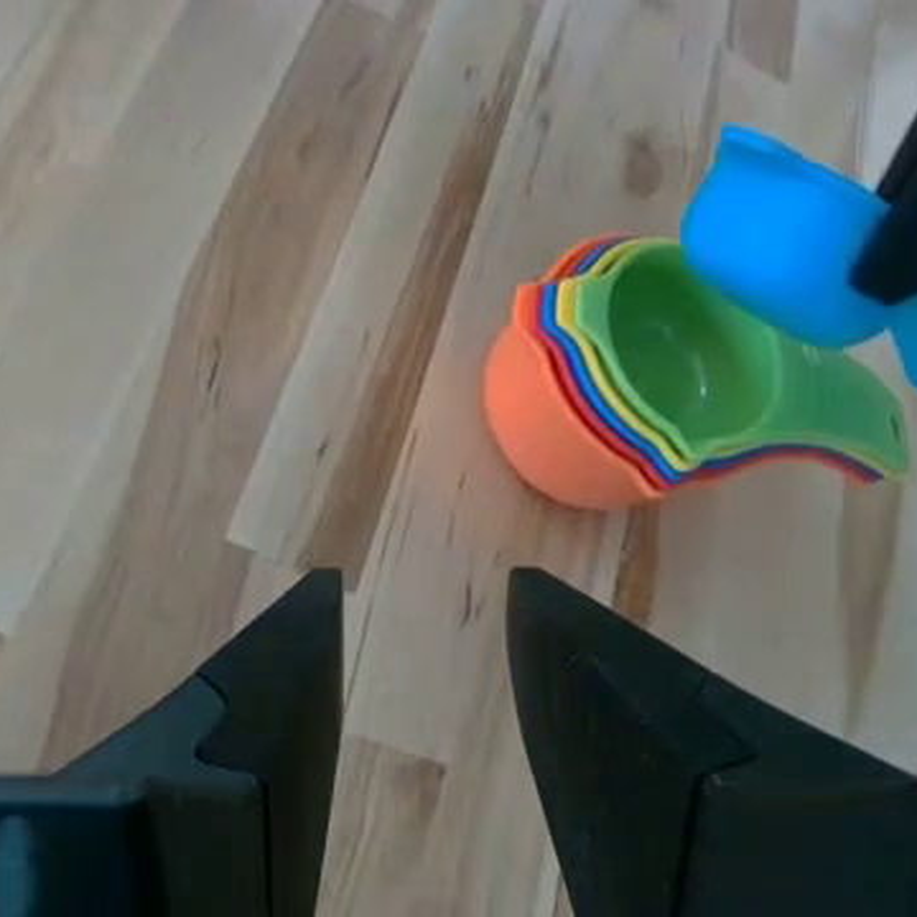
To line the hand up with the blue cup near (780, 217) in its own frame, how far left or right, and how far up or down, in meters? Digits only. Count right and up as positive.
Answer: [+0.08, +0.04]
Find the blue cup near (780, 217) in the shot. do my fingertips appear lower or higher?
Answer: lower
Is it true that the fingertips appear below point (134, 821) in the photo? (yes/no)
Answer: no
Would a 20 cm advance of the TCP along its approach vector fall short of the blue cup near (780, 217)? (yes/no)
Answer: no
